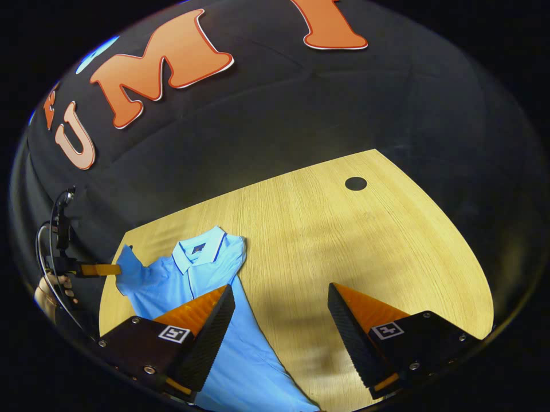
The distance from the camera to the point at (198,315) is 9.0 cm.
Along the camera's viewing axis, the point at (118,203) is 53.0 cm out.
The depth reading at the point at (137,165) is 43.2 cm.
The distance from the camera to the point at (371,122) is 41.9 cm.
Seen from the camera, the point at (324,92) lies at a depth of 34.8 cm.
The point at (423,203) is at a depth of 29.4 cm.
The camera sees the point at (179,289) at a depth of 33.1 cm.
